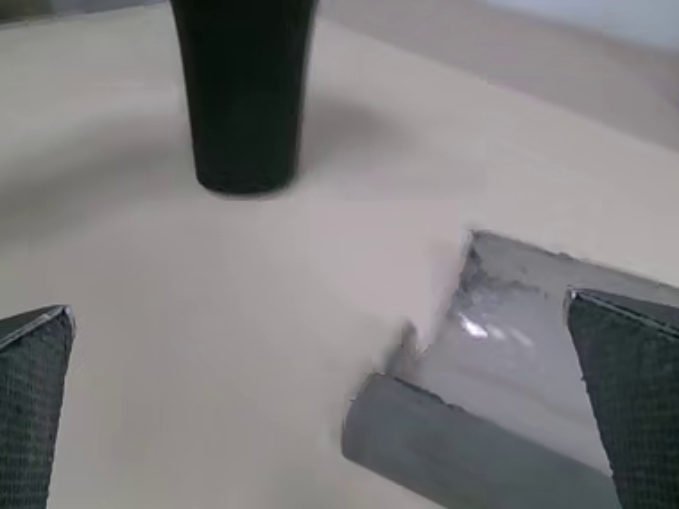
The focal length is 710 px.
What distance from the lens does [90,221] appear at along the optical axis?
355mm

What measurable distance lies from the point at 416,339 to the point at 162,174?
19.0 cm

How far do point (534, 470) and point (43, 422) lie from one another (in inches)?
6.39

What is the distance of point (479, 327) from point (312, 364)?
0.072 m

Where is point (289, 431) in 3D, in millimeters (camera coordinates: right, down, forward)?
(-18, 62, 247)

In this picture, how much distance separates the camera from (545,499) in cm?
21.1

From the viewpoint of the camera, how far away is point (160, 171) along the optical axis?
40.6 cm

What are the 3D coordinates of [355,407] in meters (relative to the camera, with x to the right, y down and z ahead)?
(0.005, 0.047, 0.218)

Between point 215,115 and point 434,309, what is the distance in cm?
14.5

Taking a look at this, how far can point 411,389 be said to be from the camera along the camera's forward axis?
0.706ft

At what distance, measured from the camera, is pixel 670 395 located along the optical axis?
0.081 meters

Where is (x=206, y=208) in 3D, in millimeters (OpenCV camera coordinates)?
(-71, -24, 375)

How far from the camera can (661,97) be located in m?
0.557

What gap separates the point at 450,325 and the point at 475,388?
0.121 feet

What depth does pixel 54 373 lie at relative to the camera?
8.9 cm

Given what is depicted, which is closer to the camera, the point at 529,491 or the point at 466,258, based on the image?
the point at 529,491

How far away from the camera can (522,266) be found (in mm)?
288

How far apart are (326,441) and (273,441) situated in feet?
0.061

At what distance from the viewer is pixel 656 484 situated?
83 millimetres
